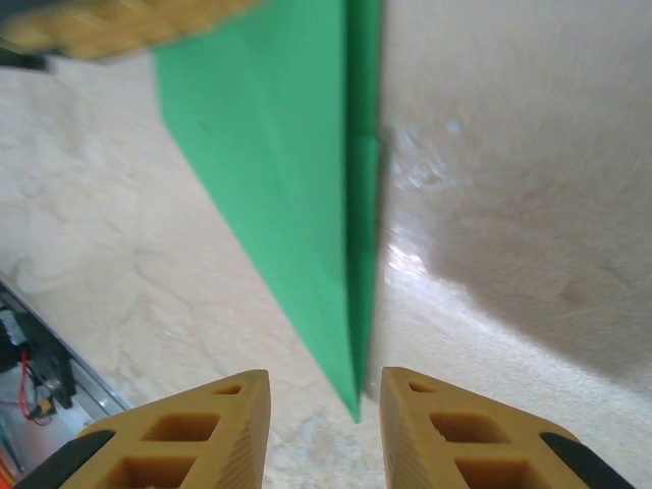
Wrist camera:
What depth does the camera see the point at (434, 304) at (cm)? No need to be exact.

The depth of the point at (434, 304) is 12 centimetres.

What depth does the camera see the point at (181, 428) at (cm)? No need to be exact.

The depth of the point at (181, 428) is 7 centimetres.

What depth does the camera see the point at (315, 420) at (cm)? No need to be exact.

The depth of the point at (315, 420) is 17 centimetres.

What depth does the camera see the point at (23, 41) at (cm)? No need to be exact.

The depth of the point at (23, 41) is 9 centimetres.

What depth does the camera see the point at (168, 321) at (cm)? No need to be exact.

The depth of the point at (168, 321) is 22 centimetres.

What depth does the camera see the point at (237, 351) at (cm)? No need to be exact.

The depth of the point at (237, 351) is 18 centimetres.

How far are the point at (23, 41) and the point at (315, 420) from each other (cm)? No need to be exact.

A string stretched from the point at (23, 41) to the point at (315, 420) would measure 15 centimetres.

